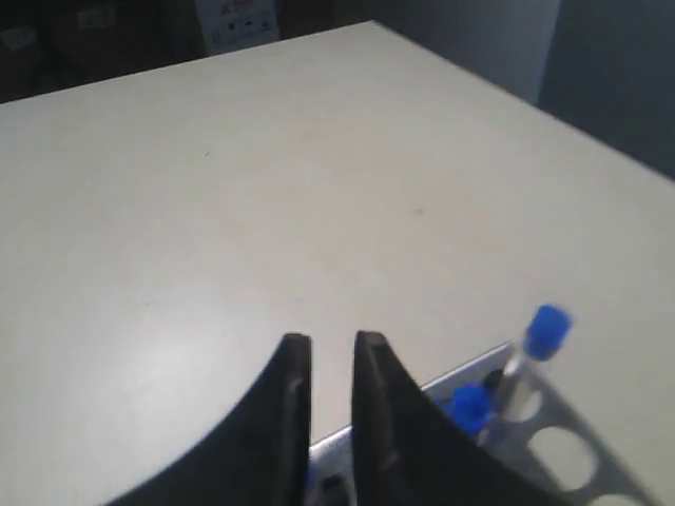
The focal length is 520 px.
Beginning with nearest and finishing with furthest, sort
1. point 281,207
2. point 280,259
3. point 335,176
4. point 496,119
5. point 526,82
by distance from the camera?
point 280,259 → point 281,207 → point 335,176 → point 496,119 → point 526,82

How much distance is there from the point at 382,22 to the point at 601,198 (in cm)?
114.1

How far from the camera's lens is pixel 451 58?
3.860 ft

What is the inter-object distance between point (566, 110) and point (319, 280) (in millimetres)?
724

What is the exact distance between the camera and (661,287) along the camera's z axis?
0.345 meters

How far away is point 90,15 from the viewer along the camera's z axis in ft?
4.787

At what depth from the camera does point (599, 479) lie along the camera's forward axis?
0.566ft

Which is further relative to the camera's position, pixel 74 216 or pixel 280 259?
pixel 74 216

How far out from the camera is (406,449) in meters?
0.072

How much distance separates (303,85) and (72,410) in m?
0.428

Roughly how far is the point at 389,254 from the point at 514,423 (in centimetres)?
19.9

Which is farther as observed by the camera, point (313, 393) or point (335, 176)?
point (335, 176)

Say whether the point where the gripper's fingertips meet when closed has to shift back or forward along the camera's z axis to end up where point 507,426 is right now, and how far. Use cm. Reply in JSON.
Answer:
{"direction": "forward", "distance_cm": 6.6}

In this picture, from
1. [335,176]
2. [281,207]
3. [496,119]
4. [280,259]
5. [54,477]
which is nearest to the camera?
[54,477]

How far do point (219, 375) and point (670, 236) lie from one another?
0.330m

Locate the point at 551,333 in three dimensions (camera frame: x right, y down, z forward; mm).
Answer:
(71, 34, 173)

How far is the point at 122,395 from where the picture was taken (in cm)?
29.7

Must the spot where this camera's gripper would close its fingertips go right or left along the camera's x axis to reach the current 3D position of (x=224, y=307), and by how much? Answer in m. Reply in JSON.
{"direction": "left", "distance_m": 0.074}

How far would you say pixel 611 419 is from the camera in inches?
10.89

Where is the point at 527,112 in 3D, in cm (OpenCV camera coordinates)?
(19.5, -12.1, 53.3)

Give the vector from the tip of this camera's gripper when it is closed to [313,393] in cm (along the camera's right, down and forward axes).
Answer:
(-1.2, 6.0, 17.3)

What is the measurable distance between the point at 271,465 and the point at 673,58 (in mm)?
826

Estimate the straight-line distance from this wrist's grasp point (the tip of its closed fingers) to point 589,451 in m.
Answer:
0.114

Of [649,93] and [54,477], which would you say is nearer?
[54,477]

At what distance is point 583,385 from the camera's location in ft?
0.958

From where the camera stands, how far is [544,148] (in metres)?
0.479

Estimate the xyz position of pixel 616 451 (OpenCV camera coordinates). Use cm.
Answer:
(14.1, 11.1, 26.4)
